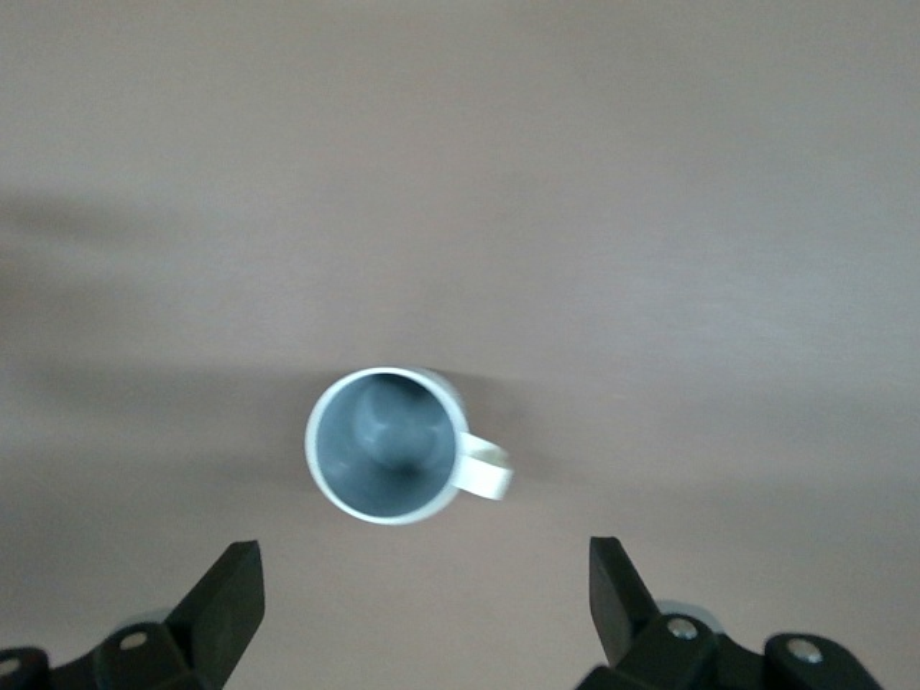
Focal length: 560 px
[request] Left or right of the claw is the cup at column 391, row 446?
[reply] I'm going with left.
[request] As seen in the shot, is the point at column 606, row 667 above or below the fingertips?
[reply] In the shot, the point at column 606, row 667 is below the fingertips.
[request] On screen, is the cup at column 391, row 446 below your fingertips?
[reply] No.
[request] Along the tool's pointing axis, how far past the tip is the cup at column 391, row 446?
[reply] About 21.1 centimeters.
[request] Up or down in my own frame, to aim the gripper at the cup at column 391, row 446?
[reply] Move the gripper down.
